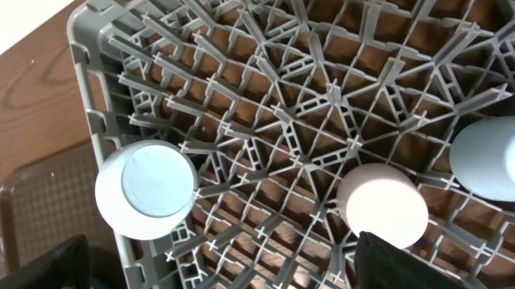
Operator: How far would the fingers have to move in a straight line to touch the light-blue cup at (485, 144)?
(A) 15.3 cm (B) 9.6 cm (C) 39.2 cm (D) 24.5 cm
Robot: D
